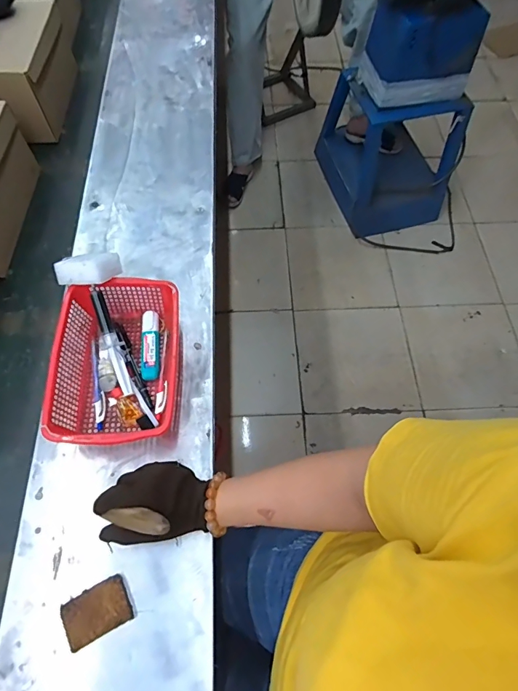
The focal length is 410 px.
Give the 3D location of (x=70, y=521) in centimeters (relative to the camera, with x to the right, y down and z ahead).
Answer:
(-22.7, 21.3, 49.0)

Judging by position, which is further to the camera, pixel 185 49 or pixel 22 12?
pixel 185 49

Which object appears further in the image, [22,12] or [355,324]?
[355,324]

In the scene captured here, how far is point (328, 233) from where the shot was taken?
168.8 cm

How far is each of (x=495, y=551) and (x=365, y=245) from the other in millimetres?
1592

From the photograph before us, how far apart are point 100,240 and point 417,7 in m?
1.09

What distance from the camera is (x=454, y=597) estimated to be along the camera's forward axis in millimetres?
199

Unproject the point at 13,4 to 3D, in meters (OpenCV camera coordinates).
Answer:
(-0.468, -0.652, 0.774)

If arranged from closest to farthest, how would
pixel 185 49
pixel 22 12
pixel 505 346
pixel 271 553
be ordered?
1. pixel 271 553
2. pixel 22 12
3. pixel 185 49
4. pixel 505 346

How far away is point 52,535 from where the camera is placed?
1.578 feet

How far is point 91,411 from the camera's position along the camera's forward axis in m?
0.55

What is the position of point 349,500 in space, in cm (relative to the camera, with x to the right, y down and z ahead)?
(8.6, 14.8, 38.7)

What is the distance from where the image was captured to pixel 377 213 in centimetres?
168.0

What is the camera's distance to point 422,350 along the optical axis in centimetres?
144.9

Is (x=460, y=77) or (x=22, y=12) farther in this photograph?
(x=460, y=77)

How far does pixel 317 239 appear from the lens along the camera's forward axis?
1.67 meters

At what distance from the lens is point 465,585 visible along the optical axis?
195 mm

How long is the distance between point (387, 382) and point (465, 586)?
1.24 meters

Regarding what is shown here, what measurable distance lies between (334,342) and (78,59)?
1078 mm

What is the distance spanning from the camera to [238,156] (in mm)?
1704

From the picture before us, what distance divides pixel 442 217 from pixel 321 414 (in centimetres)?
105.1

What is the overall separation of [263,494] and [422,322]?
4.126 ft

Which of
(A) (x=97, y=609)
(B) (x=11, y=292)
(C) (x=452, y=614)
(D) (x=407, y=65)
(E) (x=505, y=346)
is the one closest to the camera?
(C) (x=452, y=614)
